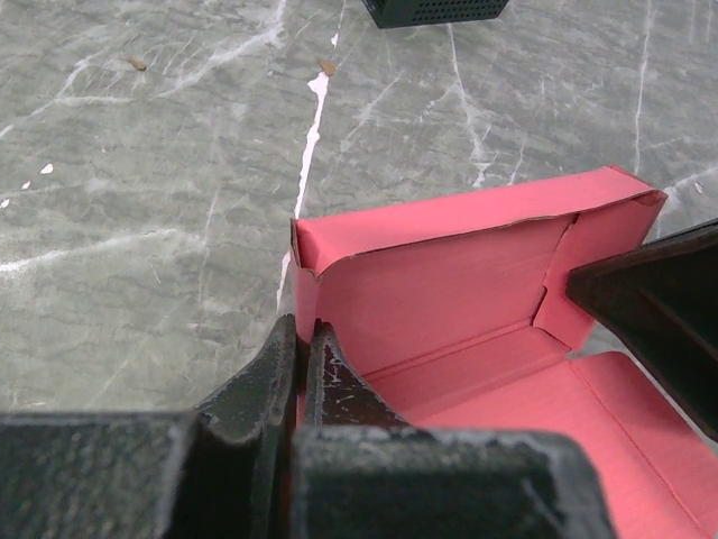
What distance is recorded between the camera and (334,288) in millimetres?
153

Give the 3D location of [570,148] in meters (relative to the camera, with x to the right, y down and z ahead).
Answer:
(0.129, -0.074, 0.305)

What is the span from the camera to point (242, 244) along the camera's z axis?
0.657ft

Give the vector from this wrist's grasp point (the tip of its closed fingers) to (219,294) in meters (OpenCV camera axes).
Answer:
(-0.040, -0.008, 0.039)

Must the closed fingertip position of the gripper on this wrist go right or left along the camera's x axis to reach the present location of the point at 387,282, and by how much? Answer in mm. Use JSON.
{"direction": "right", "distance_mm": 24}

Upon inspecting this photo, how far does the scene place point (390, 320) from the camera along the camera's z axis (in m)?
0.17

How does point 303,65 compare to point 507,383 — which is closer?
point 507,383

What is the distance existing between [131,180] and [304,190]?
0.07 metres

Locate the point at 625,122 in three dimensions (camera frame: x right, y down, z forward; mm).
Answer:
(180, -99, 337)

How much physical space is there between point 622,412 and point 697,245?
8.3 centimetres

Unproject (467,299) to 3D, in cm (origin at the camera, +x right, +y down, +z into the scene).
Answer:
(4.1, 1.2, 19.0)

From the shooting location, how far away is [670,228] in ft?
1.00

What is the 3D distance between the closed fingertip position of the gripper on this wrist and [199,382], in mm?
54

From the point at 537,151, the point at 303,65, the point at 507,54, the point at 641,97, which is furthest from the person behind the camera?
the point at 641,97

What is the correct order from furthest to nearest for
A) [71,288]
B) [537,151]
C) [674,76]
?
[674,76], [537,151], [71,288]

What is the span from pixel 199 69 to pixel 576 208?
18.1 centimetres

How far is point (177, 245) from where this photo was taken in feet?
0.62

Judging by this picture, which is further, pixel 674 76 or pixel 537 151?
pixel 674 76

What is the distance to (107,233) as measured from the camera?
0.18 meters

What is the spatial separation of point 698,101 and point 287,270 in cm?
36.7

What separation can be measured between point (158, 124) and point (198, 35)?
6.2cm

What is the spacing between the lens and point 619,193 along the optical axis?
166 mm

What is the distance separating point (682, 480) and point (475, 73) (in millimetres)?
237

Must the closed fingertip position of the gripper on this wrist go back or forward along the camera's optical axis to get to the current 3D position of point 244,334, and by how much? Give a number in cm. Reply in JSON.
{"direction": "forward", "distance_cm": 3.6}

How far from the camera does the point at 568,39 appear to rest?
1.176 feet

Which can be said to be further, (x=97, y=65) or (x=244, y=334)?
(x=97, y=65)

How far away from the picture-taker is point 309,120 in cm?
24.1
